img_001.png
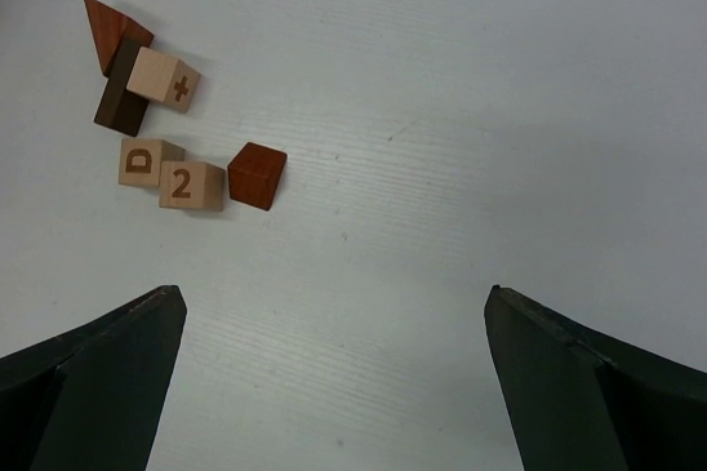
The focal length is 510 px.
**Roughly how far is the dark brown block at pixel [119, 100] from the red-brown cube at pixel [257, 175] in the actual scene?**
10.5 centimeters

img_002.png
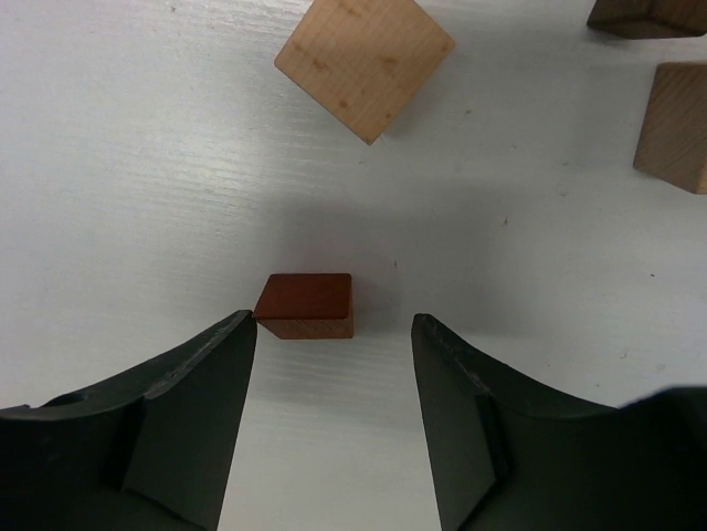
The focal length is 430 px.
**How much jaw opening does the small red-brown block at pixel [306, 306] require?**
3.1 centimeters

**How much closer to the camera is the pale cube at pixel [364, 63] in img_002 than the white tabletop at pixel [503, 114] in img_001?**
21.2 centimeters

